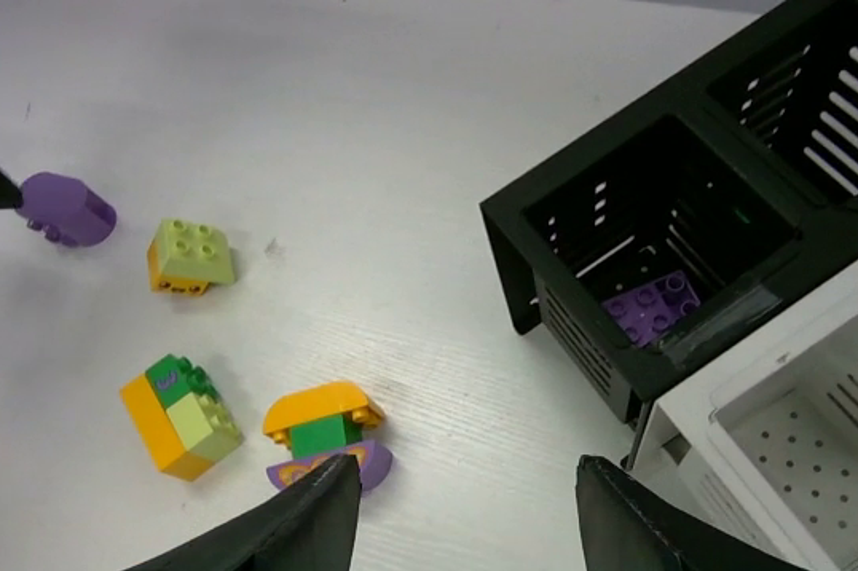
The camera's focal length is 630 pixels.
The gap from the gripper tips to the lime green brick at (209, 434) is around 254 mm.
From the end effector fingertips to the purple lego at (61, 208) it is 426 mm.
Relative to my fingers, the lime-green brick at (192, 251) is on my left.
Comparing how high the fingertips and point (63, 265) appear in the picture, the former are lower.
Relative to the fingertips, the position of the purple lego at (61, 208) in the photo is higher.
